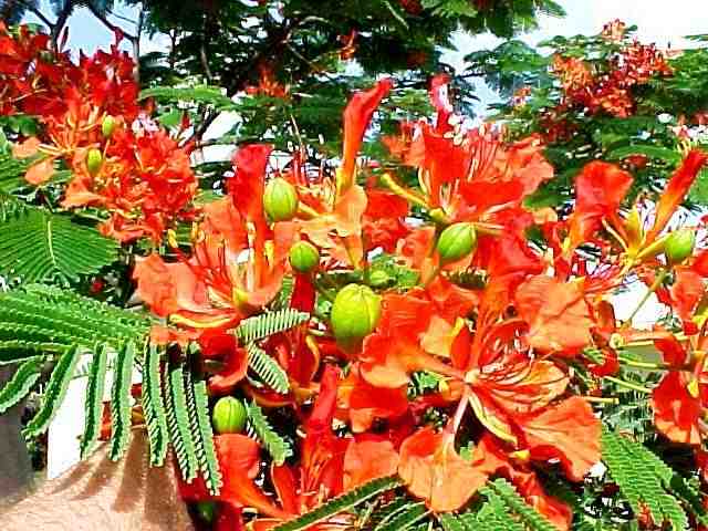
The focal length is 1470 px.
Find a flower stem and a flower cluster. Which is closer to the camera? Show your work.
Flower stem: at (647, 295), depth ≈ 71.5 cm
Flower cluster: at (610, 76), depth ≈ 347.7 cm
Compare the depths: 71.5 < 347.7
Closer to the camera: flower stem
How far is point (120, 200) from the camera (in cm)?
125.0
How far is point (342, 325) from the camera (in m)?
0.60
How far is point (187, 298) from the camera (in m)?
0.65
